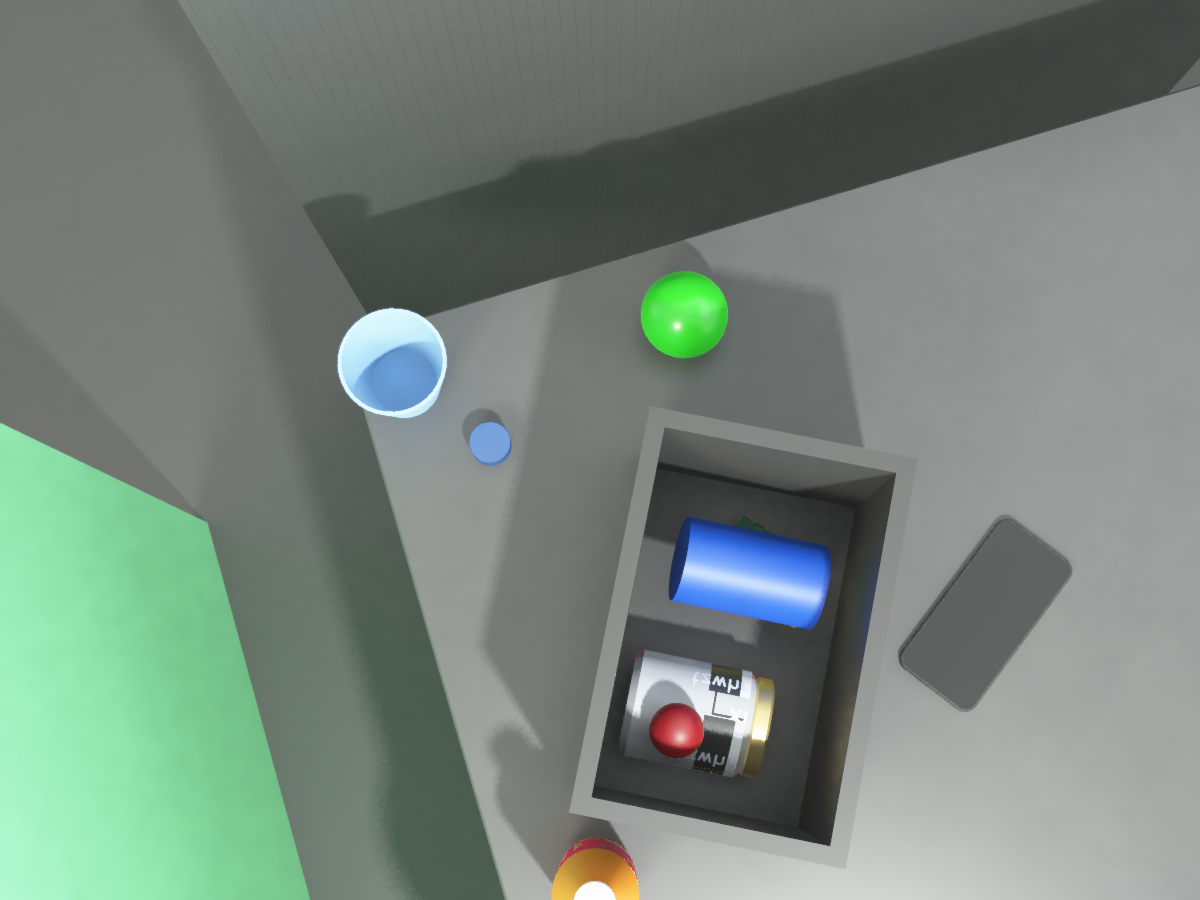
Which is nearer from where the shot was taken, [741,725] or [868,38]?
[741,725]

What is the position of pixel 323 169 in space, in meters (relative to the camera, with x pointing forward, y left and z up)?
(1.559, 0.247, 0.250)

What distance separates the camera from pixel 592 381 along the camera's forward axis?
151.5cm

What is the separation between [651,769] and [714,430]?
33.5 cm

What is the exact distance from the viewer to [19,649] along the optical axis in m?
1.360

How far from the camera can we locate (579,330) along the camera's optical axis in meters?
1.522

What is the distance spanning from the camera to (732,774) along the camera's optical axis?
4.603 feet

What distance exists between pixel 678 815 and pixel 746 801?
0.227 m

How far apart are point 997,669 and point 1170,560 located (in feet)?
0.585

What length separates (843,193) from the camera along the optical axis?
1.539m

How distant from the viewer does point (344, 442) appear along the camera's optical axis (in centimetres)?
226.9

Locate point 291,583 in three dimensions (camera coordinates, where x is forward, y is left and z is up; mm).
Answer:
(2242, 396, -171)

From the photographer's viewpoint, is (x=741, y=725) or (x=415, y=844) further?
(x=415, y=844)

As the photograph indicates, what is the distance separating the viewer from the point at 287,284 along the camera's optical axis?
2.302 m

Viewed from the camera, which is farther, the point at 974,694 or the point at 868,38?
the point at 868,38

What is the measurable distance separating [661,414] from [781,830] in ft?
1.093

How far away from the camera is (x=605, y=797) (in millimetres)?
1289
